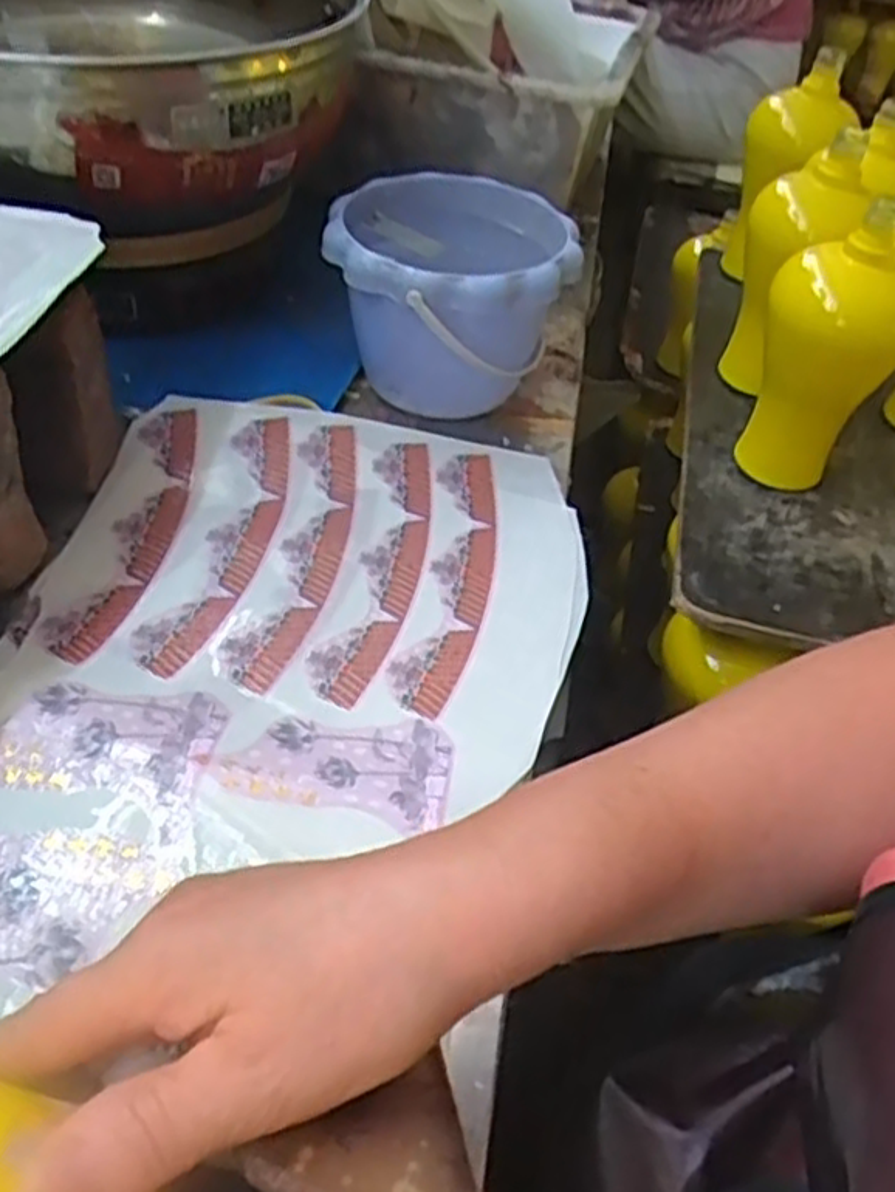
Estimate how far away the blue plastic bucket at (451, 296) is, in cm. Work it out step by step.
Edges: (320, 252), (583, 252)
Physical size ≈ 17.2 cm
Size in the image = 583 − 320 = 263 px
Focal length ≈ 960 px
Depth = focal length × physical size / size in the image = 960 × 17.2 / 263 = 62.8 cm
